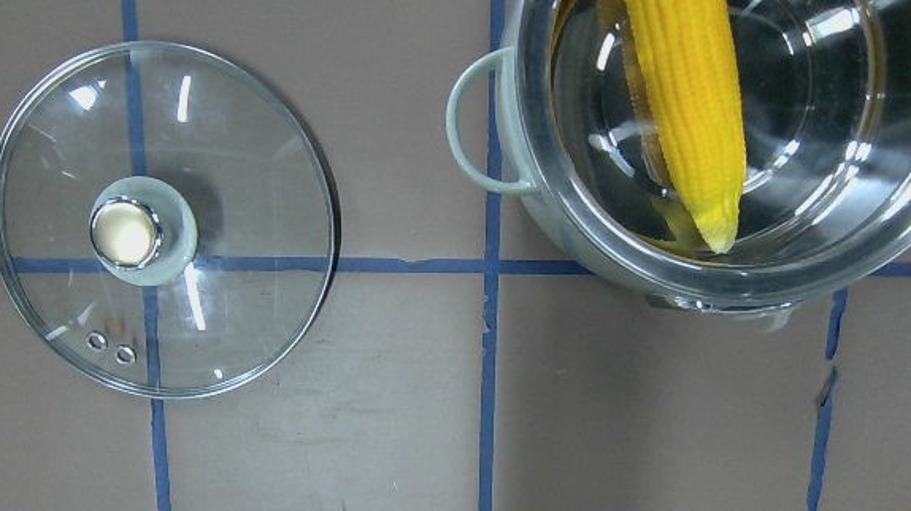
A sideways reach starts at the lid and ends at the corn. Which image direction is that, right or left? Answer: right
After a horizontal flip of the picture, which one should I tell a viewer is the leftmost, the lid or the corn? Answer: the corn
